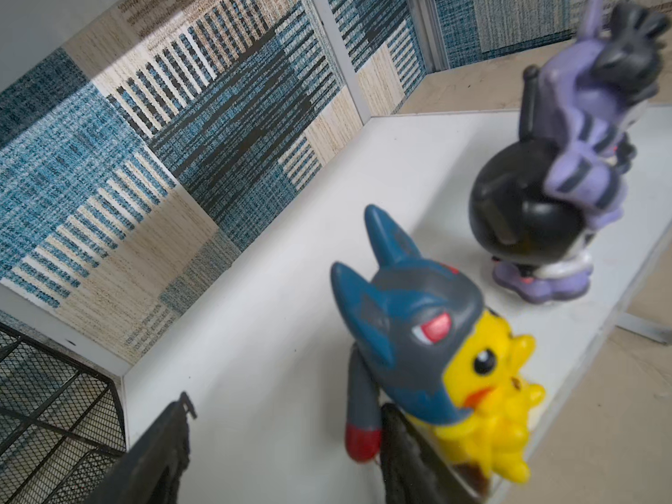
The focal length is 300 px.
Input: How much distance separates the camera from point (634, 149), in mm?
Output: Somewhere near 140 mm.
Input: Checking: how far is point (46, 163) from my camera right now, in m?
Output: I'd estimate 0.279 m.
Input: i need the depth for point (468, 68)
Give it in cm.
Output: Looks like 60.3 cm.
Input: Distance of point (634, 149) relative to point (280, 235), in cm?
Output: 18.2 cm or so.
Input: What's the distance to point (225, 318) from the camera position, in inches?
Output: That's 7.7 in.
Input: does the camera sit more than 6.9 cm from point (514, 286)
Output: Yes.
